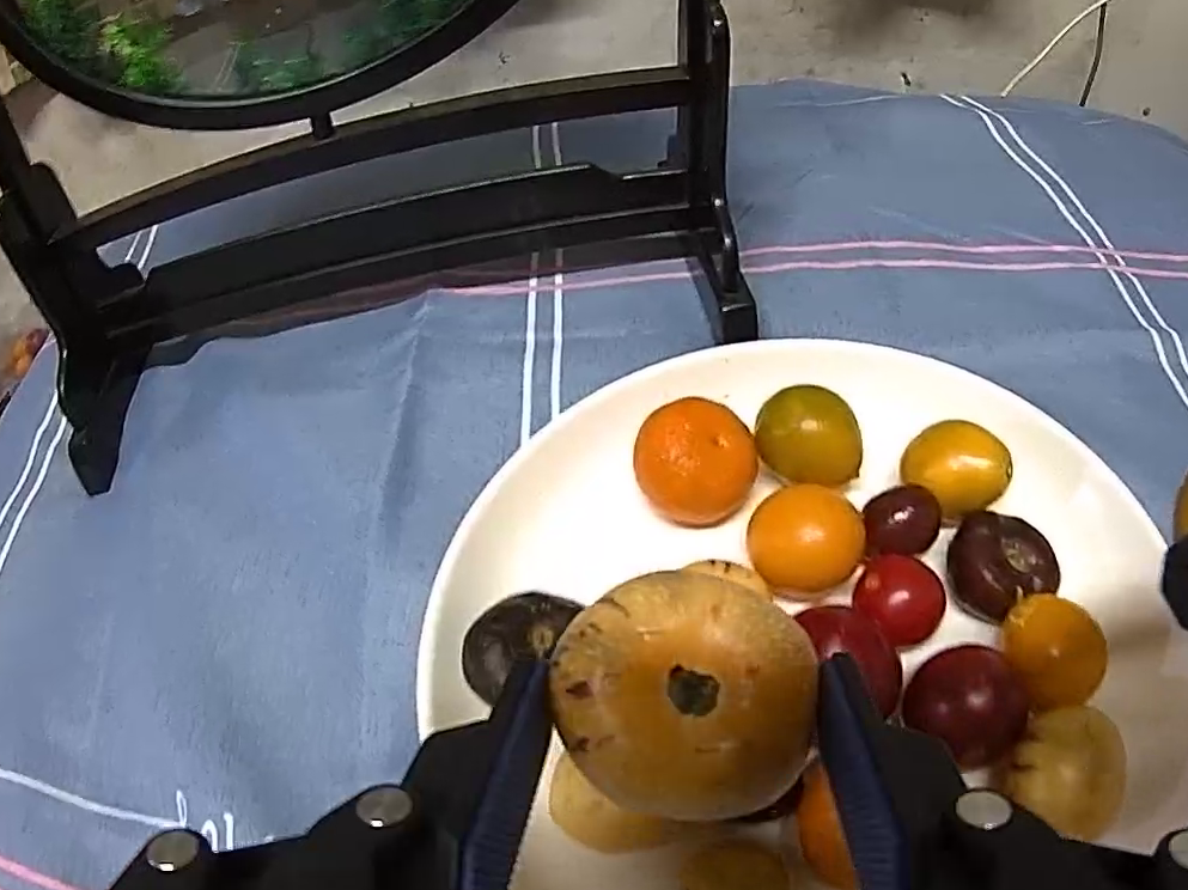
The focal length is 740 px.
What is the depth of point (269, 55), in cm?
23.6
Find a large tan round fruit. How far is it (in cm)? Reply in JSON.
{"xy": [683, 680], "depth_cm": 11.2}
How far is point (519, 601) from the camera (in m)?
0.22
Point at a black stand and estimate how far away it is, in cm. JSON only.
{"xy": [105, 312], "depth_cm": 30.1}
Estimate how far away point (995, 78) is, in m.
0.90
